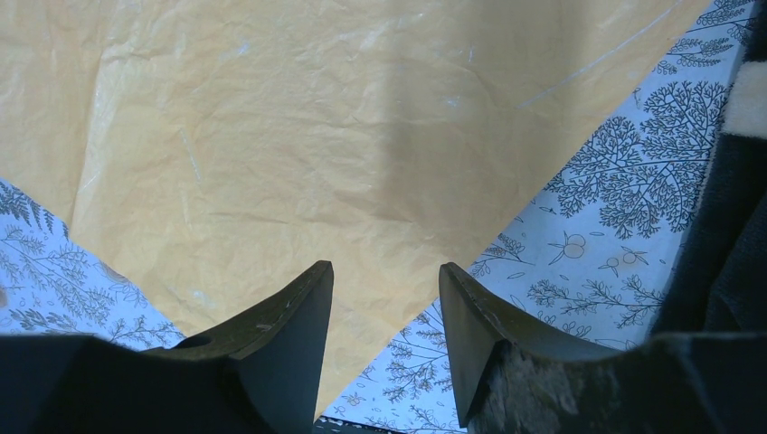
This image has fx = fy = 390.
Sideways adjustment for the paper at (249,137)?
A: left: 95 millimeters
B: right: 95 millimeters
A

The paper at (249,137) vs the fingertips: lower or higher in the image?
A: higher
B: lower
A

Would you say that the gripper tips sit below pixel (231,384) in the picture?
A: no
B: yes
A

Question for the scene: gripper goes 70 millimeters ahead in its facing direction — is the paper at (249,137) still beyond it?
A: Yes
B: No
A

